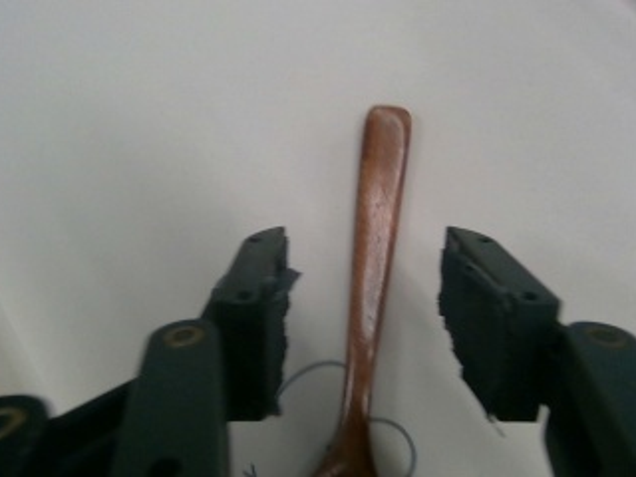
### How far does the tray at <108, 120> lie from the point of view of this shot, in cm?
17.6

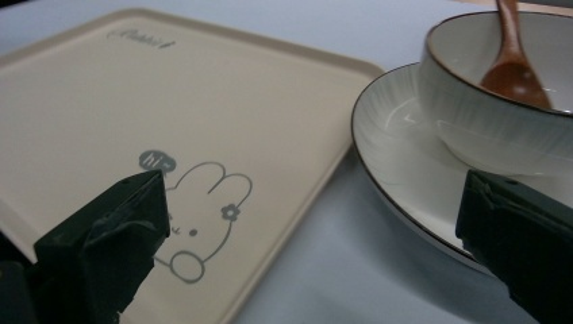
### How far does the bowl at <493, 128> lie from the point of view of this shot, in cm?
13.2

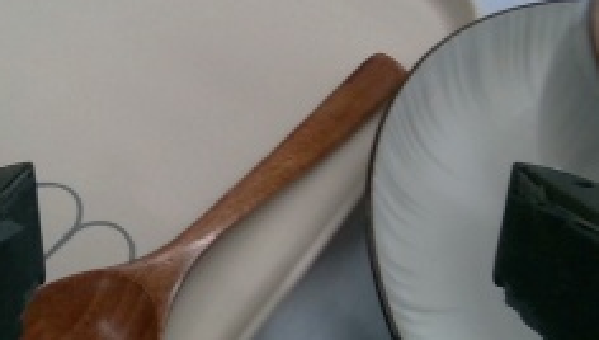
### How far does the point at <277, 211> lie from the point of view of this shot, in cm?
17.4

